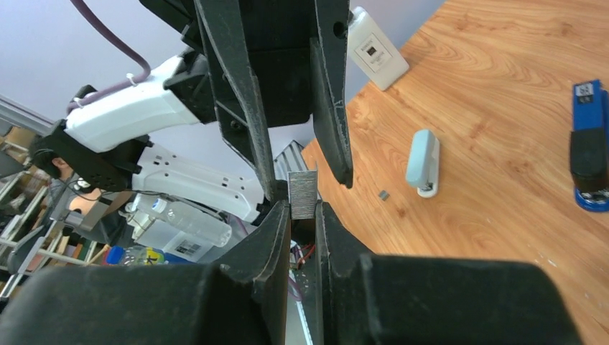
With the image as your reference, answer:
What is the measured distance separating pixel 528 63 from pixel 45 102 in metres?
0.898

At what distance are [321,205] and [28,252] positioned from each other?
2.302ft

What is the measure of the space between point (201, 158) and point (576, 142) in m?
0.733

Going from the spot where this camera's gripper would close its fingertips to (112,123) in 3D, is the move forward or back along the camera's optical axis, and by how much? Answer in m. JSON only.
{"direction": "forward", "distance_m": 0.210}

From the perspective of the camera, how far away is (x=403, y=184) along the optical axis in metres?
0.513

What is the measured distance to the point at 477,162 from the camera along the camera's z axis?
438mm

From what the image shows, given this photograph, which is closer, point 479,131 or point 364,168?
point 479,131

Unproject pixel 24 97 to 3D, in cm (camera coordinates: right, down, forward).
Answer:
(-57.0, -15.1, 62.9)

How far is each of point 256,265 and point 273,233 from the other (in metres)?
0.027

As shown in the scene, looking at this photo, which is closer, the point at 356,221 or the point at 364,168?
the point at 356,221

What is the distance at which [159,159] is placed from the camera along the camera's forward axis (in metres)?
0.456

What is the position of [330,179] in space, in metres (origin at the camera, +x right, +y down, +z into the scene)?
(0.063, 0.018, 0.658)

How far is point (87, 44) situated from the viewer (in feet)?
1.972

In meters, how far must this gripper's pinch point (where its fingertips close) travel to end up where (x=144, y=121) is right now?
0.278

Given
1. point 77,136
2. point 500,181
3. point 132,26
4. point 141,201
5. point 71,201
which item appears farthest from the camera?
point 71,201

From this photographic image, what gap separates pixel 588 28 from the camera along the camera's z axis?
41.6 centimetres

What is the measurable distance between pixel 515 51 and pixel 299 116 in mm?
461

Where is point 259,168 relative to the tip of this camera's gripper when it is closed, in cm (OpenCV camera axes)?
(-2.1, -1.9, 0.8)

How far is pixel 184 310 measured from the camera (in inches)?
1.24

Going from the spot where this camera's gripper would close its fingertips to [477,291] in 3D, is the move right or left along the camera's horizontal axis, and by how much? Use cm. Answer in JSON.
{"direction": "right", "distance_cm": 1.9}

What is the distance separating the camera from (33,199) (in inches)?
114.48

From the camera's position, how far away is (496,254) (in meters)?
0.366

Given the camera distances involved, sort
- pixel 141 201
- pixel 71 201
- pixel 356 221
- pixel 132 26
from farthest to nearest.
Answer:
pixel 71 201
pixel 141 201
pixel 132 26
pixel 356 221

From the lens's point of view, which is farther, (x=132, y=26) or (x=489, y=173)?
(x=132, y=26)

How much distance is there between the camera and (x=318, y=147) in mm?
747

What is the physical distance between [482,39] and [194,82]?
0.511m

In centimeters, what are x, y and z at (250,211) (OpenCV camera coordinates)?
(-8.0, 6.5, 49.2)
